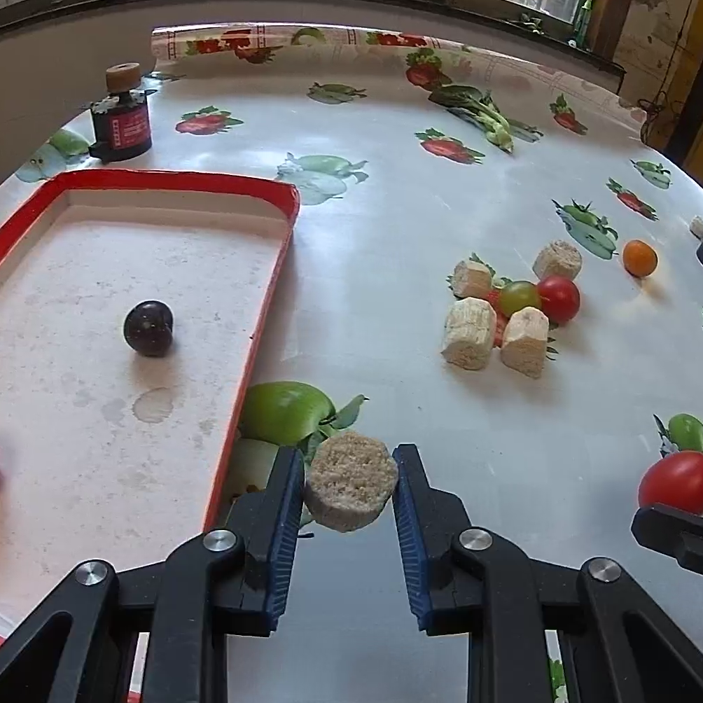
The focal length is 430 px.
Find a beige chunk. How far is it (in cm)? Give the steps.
Position in the image: (470, 325)
Edge pixels: (464, 368), (474, 297)
Span in pixels = √((474 − 464)² + (368 − 297)²) = 72 px
Actual span ≈ 4.0 cm
Depth = focal length × actual span ÷ span in pixels = 430 × 4.0 ÷ 72 = 23.9 cm
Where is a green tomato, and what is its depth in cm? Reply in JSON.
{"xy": [516, 296], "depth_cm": 25.3}
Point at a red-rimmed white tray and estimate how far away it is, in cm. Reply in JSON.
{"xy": [112, 442], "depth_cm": 17.6}
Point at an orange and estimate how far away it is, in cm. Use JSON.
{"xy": [641, 258], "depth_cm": 31.5}
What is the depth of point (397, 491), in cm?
11.0
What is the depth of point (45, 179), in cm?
30.4
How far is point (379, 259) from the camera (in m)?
0.28
